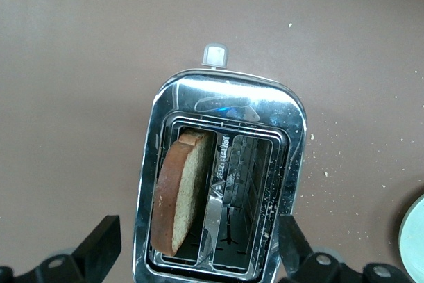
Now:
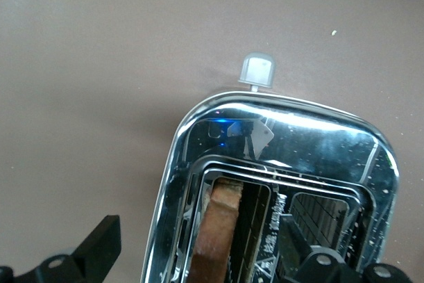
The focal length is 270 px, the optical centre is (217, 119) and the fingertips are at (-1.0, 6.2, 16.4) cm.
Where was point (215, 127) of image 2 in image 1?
[178, 92]
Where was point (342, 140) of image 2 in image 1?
[263, 97]
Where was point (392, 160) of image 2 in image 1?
[299, 109]
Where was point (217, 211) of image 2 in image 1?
[179, 145]
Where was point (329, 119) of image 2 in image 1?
[254, 83]
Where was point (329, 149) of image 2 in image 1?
[255, 103]
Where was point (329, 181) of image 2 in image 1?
[259, 126]
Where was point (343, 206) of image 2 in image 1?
[269, 143]
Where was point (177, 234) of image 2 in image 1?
[157, 166]
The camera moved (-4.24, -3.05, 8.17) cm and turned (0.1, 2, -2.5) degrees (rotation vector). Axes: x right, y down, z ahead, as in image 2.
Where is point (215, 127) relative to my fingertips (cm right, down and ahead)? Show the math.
In image 1: (178, 92)
Lens distortion: small
Corrected for the turn = (178, 92) rotated by (-0.1, -2, 2.5) degrees = (170, 90)
Parallax in x = 170 - 215 = -45 px
Pixels from centre = 170 - 217 = -47 px
Depth = (focal length · move right - pixels from centre · move ahead) / parallax = (270 · (-4.24) - (-47) · 8.17) / (-45) = (-1144.8 - (-383.99)) / (-45) = -760.81 / (-45) = 16.9 cm
Right of the camera = (x - centre x) · depth / focal length = (215 - 217) · 16.9 / 270 = -0.1 cm
Down from the camera = (y - centre y) · depth / focal length = (127 - 119) · 16.9 / 270 = 0.5 cm
From the fingertips = (right, down, depth) - fingertips = (-0.1, 0.5, 16.9) - (-1.0, 6.2, 16.4) = (0.9, -5.7, 0.5) cm
If I closed now, would that point be between the fingertips? no
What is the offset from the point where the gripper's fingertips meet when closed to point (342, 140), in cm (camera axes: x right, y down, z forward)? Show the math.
In image 1: (263, 97)
Lens distortion: small
Corrected for the turn = (263, 97) rotated by (-0.1, -2, 2.5) degrees = (254, 99)
Parallax in x = 254 - 342 = -88 px
Pixels from centre = 254 - 217 = 37 px
Depth = (focal length · move right - pixels from centre · move ahead) / parallax = (270 · (-4.24) - 37 · 8.17) / (-88) = (-1144.8 - 302.29) / (-88) = -1447.09 / (-88) = 16.4 cm
Right of the camera = (x - centre x) · depth / focal length = (342 - 217) · 16.4 / 270 = 7.6 cm
Down from the camera = (y - centre y) · depth / focal length = (140 - 119) · 16.4 / 270 = 1.3 cm
From the fingertips = (right, down, depth) - fingertips = (7.6, 1.3, 16.4) - (-1.0, 6.2, 16.4) = (8.6, -4.9, 0.0) cm
If I closed now, would that point be between the fingertips? no
